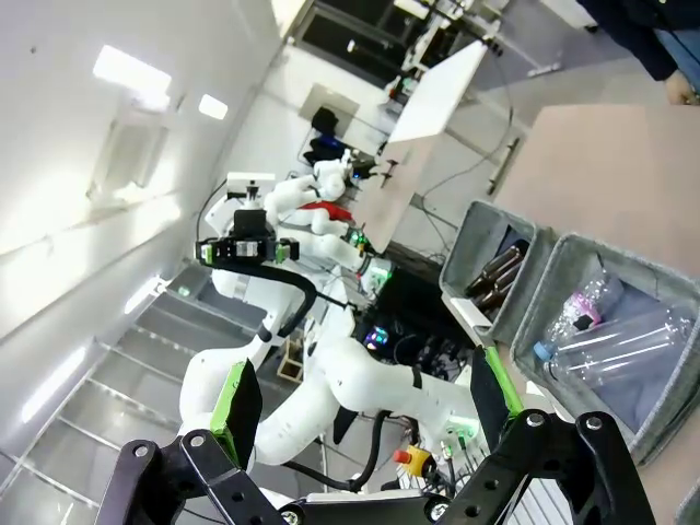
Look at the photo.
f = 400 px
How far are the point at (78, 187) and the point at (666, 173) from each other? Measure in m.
I'd say 2.831 meters.
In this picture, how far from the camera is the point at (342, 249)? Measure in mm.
The point at (342, 249) sits about 1951 millimeters away.
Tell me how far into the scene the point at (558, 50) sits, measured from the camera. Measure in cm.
252.1 centimeters, roughly.
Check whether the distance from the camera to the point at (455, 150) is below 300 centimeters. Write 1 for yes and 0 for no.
1
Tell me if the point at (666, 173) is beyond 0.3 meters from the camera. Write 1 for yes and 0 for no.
1
